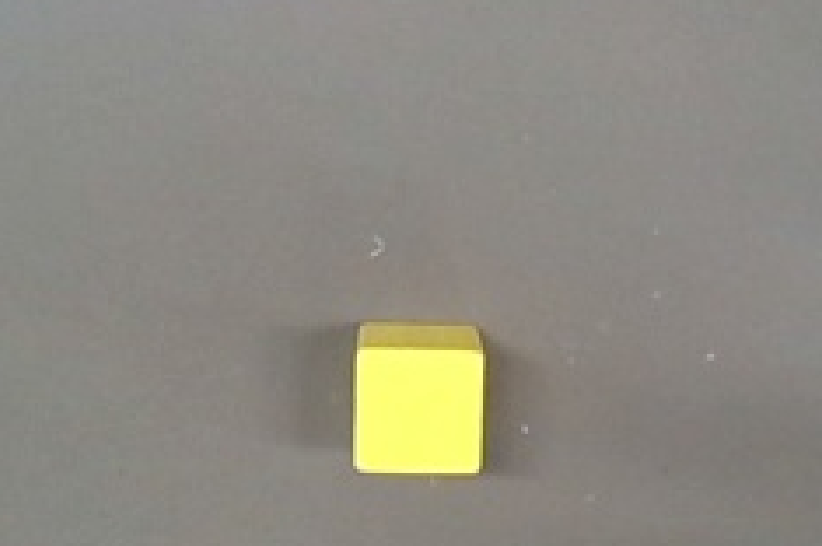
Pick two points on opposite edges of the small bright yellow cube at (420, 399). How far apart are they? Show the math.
True span ≈ 4.9 cm
Endpoints: (355, 399), (480, 399)
Span in the image = 480 - 355 = 125 px
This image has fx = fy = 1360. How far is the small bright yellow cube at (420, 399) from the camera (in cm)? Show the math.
Distance from the camera = focal length × true span / span in the image = 1360 × 4.9 / 125 = 53.3 cm
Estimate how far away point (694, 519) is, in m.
0.583
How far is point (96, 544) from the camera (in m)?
0.585
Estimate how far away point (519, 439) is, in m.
0.580
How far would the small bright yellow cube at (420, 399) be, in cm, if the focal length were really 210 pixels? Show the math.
Distance from the camera = focal length × true span / span in the image = 210 × 4.9 / 125 = 8.2 cm
